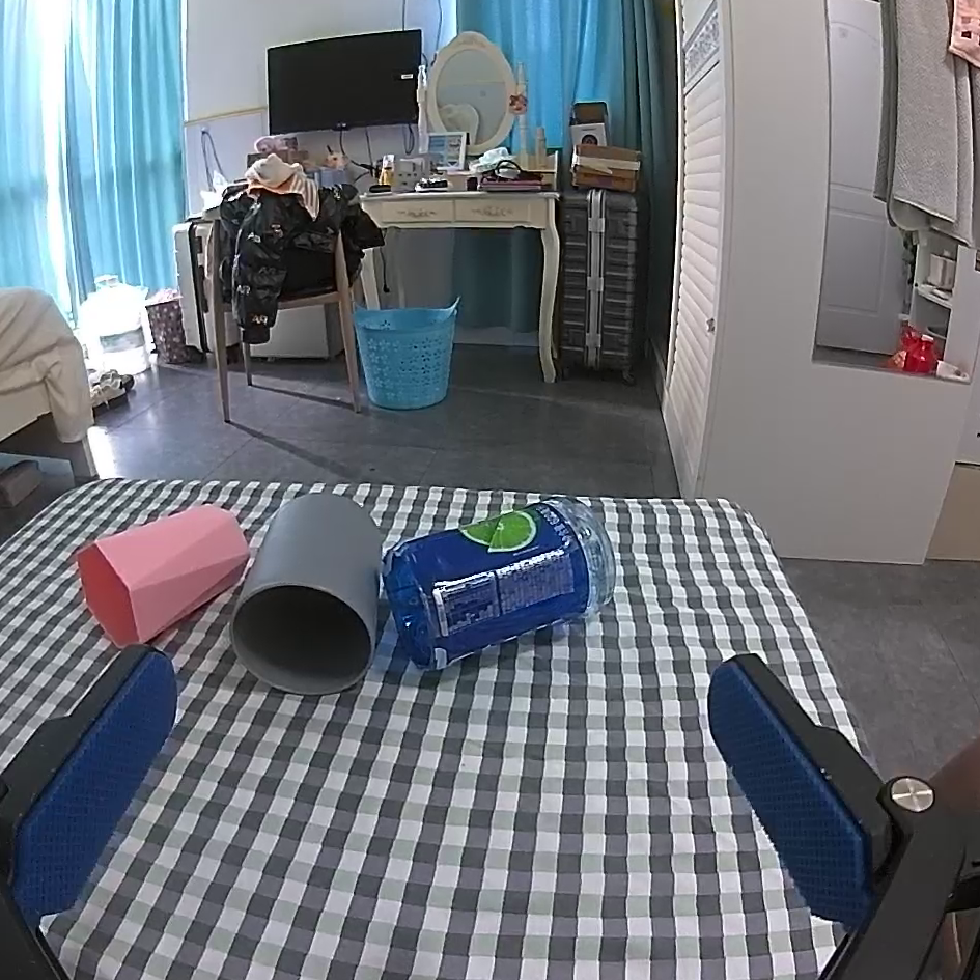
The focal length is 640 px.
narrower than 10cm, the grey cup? yes
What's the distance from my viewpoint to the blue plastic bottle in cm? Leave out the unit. 30.6
